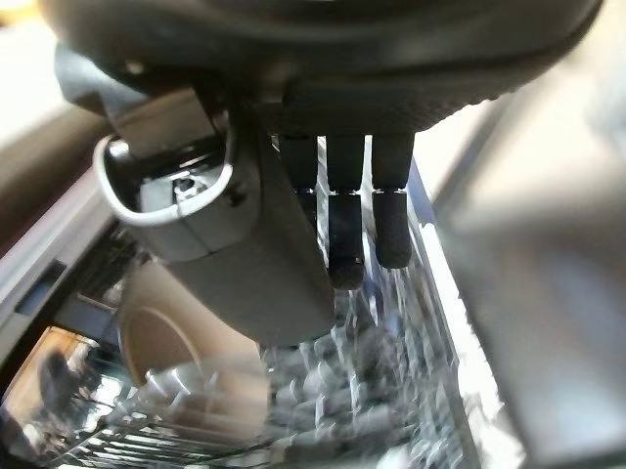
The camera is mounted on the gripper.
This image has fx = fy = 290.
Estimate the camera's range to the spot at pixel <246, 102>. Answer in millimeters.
57 millimeters
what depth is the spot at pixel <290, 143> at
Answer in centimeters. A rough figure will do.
11 centimeters
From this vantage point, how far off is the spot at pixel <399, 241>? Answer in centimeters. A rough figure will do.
14 centimeters
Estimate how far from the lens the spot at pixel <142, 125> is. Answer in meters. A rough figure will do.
0.05 meters
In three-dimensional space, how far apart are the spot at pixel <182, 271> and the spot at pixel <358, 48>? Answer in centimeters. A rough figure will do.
5 centimeters
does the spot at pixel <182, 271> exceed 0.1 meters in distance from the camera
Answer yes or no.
No
